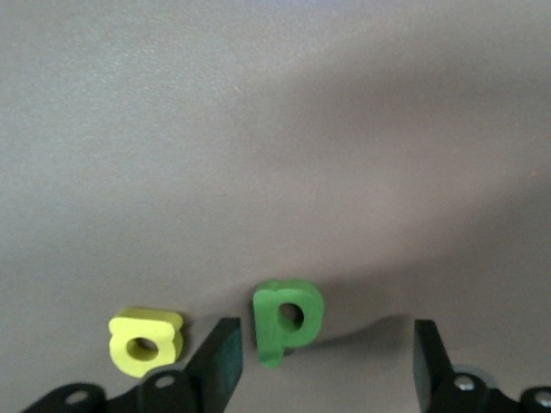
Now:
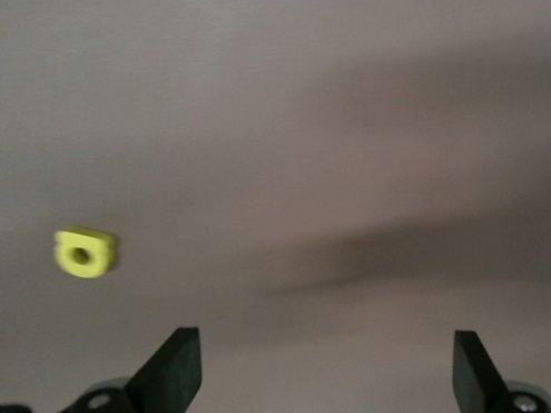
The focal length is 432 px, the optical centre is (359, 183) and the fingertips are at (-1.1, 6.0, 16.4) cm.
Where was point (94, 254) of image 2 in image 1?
[157, 344]
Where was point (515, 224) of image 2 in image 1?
out of view
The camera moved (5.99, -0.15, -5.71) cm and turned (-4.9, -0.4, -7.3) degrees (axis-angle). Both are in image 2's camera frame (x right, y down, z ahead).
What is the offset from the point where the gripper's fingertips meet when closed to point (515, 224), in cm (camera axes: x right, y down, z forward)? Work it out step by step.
Match in image 1: out of view, so can't triangulate
Depth by eye ≈ 21.0 cm
Right of the camera = (x - centre x) * depth / focal length = (515 - 359) * 21.0 / 432 = 7.6 cm
Down from the camera = (y - centre y) * depth / focal length = (224 - 183) * 21.0 / 432 = 2.0 cm
From the fingertips = (right, down, depth) - fingertips = (7.6, 2.0, 21.0) - (-1.1, 6.0, 16.4) = (8.7, -4.0, 4.6) cm
If I closed now, would that point be between the fingertips? no
